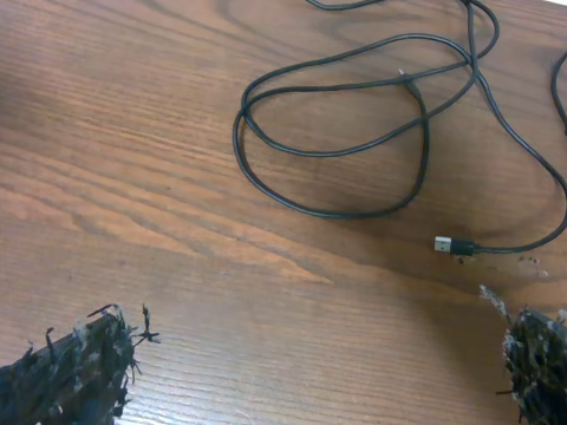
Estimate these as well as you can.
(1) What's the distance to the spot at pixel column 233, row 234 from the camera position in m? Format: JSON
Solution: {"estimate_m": 0.309}
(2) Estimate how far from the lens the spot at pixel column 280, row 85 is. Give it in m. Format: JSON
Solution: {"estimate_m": 0.352}
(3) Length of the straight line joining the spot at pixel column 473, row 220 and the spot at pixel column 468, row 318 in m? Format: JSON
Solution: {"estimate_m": 0.083}
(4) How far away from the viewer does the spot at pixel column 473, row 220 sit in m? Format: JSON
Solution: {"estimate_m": 0.320}
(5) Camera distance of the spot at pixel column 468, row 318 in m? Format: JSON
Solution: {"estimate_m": 0.295}
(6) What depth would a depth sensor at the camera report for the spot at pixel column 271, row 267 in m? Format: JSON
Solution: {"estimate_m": 0.303}
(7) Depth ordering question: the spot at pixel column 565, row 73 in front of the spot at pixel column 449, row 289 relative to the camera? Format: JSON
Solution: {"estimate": false}
